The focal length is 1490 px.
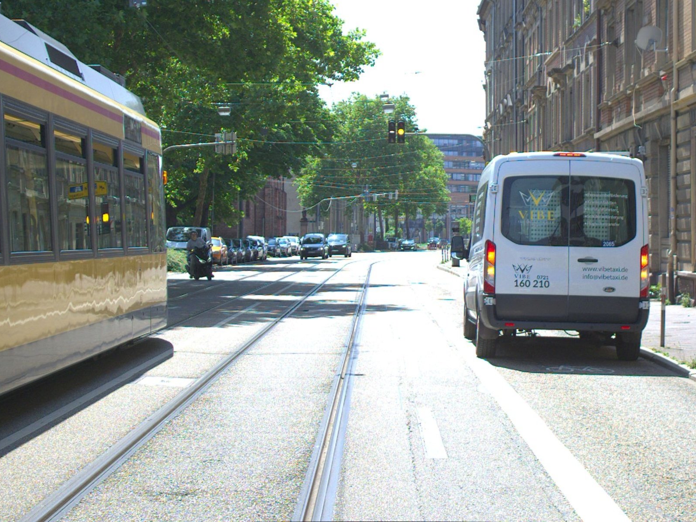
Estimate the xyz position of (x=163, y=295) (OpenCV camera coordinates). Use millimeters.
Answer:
(-2287, 428, 18551)

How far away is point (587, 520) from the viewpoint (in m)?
8.12

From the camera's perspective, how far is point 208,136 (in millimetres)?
70241

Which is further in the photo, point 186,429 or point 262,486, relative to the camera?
point 186,429

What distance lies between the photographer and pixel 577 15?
51274mm

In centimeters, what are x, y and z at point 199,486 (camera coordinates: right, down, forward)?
(-91, 138, 914)

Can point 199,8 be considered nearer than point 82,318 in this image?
No

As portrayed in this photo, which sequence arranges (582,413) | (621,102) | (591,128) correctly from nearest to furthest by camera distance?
(582,413) < (621,102) < (591,128)

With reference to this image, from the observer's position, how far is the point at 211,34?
40.6 meters

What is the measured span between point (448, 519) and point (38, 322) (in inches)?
199

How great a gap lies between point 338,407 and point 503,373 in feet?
12.1

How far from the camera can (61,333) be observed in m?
12.8

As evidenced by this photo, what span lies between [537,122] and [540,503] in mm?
55152

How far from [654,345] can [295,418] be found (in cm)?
939

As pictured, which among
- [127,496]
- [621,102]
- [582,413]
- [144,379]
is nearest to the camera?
[127,496]

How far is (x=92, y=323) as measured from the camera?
14.1 meters

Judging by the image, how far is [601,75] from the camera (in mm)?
44323

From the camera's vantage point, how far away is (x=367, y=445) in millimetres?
10859

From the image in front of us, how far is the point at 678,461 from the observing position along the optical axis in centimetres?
1030

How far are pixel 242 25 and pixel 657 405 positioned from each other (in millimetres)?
30379

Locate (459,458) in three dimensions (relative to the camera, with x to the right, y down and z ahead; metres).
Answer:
(0.76, 1.35, 10.24)

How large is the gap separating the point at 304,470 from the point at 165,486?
106 centimetres

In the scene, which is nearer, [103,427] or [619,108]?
[103,427]
